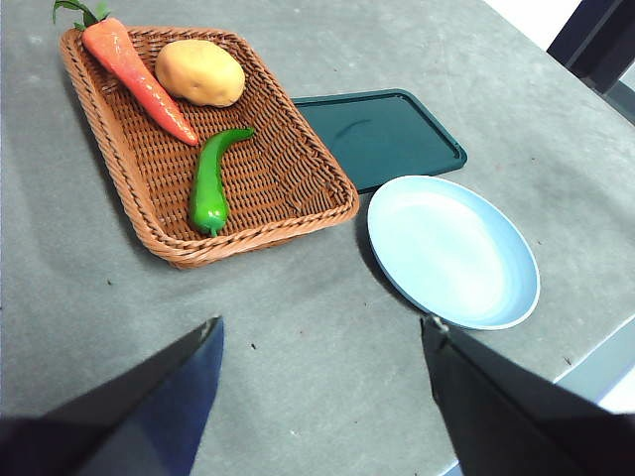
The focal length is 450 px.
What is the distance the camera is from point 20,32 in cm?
49.7

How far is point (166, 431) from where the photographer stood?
3.66 inches

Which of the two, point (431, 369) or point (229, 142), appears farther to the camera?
point (229, 142)

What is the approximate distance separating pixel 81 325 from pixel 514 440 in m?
0.325

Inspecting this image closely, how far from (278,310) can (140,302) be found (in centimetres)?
11.0

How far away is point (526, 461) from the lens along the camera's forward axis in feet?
0.260

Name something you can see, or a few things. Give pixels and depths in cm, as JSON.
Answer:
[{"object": "blue plate", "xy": [453, 249], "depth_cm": 50.2}, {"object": "brown wicker basket", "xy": [238, 183], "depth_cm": 44.4}, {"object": "rounded orange-yellow fruit", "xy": [199, 72], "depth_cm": 45.5}, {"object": "green pepper", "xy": [209, 182], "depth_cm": 39.3}, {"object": "dark green tray", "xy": [379, 134], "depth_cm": 59.1}, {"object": "carrot", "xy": [135, 78], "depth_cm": 42.3}]

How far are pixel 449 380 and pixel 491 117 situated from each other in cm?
69.3

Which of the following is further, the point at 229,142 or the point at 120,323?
the point at 229,142

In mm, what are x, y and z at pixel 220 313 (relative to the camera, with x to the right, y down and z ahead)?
(-85, 61, 368)

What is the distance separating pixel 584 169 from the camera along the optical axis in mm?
714

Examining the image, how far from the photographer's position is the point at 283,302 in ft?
1.286

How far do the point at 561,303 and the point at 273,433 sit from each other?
355mm

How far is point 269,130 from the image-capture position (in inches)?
18.79

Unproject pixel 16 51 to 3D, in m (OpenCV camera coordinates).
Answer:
(-0.328, -0.200, 0.478)

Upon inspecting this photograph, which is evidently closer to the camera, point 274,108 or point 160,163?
point 160,163

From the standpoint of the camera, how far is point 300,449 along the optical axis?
1.058 ft

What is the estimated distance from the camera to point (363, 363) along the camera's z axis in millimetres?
380
